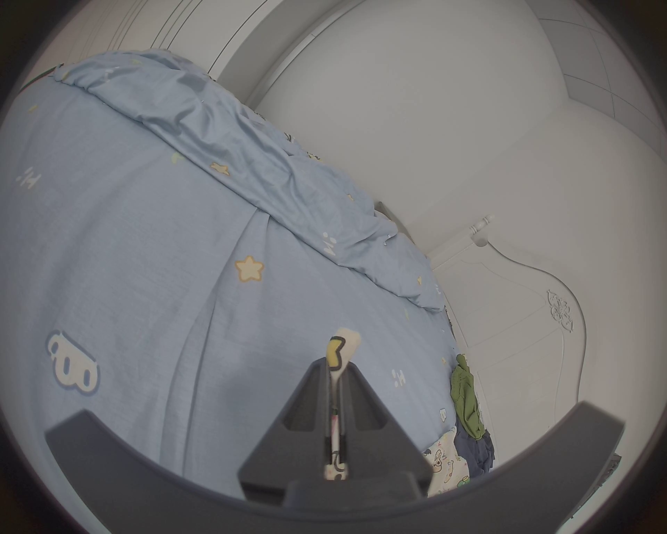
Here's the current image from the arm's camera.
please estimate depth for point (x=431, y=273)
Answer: I'd estimate 74.6cm.
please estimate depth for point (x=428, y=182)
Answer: I'd estimate 129.4cm.
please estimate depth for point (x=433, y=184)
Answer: I'd estimate 130.5cm.
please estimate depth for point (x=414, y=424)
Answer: I'd estimate 23.8cm.
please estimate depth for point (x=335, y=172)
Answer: I'd estimate 49.7cm.
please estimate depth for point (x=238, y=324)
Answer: I'd estimate 15.5cm.
